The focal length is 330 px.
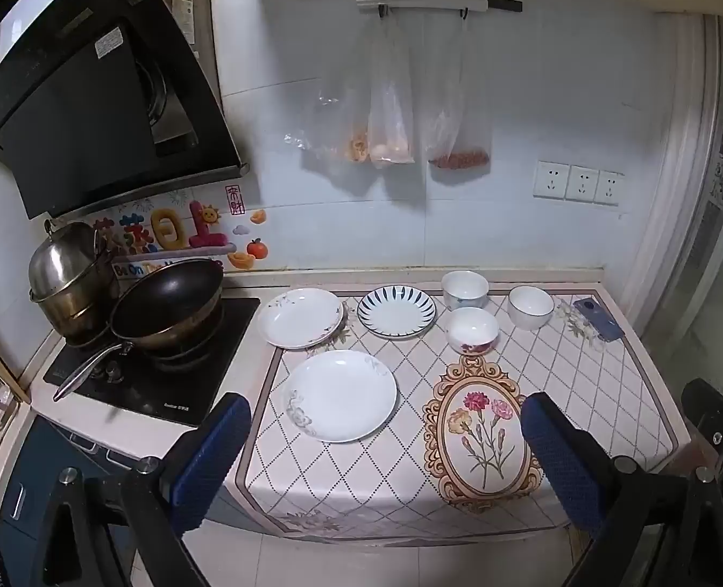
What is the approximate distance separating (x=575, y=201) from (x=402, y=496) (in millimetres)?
762

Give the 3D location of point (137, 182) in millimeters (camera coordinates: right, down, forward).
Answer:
(-564, -276, 655)

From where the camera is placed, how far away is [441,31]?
47.8cm

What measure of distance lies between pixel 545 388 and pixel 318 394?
17.30 inches

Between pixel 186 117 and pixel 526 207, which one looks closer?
pixel 186 117

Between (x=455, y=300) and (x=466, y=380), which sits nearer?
(x=466, y=380)

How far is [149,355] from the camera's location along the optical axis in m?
0.625

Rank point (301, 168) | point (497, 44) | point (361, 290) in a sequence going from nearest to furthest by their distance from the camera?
point (497, 44) → point (301, 168) → point (361, 290)

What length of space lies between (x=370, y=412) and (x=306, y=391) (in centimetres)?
12.8

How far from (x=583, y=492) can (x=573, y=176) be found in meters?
0.804

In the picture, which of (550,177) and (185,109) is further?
(550,177)

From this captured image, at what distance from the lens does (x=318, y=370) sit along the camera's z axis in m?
0.637

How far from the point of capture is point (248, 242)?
84.3 centimetres

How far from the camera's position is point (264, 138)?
2.177ft

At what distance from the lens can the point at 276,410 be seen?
58.1cm

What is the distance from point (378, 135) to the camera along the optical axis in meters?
0.570

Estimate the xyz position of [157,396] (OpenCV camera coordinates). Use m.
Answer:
(-0.449, 0.222, 0.598)

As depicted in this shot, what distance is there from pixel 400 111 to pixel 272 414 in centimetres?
60.5

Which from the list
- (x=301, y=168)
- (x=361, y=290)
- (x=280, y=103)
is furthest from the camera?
(x=361, y=290)

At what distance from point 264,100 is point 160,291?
541 mm

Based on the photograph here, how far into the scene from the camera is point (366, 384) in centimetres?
60.4

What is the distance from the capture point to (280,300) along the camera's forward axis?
826 millimetres

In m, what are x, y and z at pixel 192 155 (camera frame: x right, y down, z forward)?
(-0.369, -0.297, 0.604)
